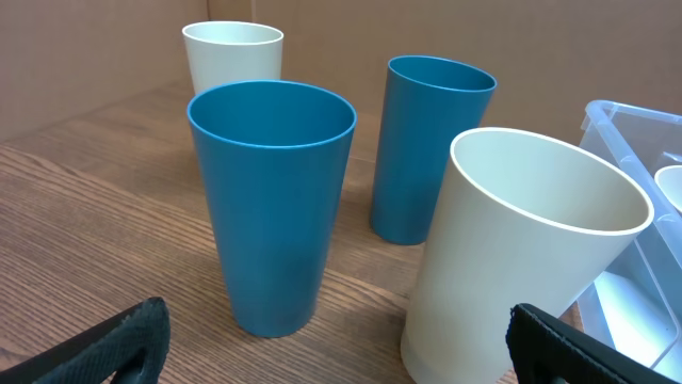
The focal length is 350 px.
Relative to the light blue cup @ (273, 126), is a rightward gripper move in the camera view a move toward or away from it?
away from

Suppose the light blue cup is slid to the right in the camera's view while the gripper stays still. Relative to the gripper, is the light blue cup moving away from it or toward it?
toward it

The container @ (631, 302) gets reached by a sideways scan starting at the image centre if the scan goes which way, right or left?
right

